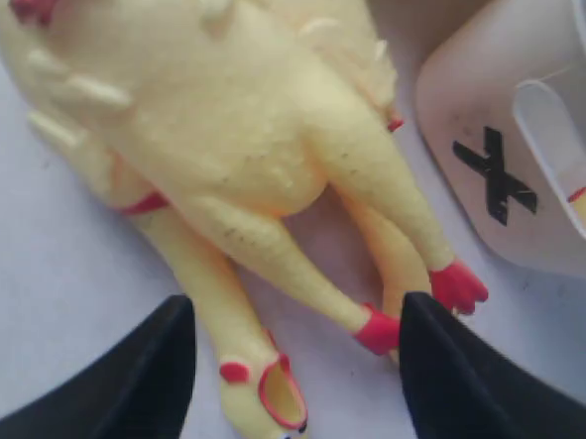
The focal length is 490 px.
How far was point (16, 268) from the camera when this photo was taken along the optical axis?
0.253 metres

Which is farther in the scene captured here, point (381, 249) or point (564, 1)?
point (381, 249)

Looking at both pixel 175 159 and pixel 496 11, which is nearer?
pixel 175 159

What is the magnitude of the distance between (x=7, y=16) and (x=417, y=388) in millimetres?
190

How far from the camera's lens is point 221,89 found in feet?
0.512

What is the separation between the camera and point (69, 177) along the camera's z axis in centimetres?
26.1

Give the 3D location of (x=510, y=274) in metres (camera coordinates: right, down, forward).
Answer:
(0.143, 0.036, 0.324)

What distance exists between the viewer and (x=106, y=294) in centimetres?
26.2

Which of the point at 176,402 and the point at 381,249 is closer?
the point at 176,402

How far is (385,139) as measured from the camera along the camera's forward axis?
178 millimetres

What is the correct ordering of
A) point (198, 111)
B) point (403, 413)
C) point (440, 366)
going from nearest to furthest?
point (440, 366), point (198, 111), point (403, 413)

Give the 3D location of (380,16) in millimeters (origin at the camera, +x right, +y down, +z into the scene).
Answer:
(57, -132, 313)

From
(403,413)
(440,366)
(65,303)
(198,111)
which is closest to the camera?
(440,366)

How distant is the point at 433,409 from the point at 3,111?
0.841ft

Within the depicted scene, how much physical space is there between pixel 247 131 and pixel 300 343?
16.1 cm

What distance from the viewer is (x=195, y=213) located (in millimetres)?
183

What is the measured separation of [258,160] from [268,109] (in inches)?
0.71

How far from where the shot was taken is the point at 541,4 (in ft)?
0.654

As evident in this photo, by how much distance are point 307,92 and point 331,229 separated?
0.139 meters

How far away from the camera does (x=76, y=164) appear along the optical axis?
0.203 metres

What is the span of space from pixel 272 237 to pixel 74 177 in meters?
0.132

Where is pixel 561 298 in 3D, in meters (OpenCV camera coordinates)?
(0.181, 0.053, 0.332)

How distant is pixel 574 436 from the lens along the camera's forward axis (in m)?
0.061
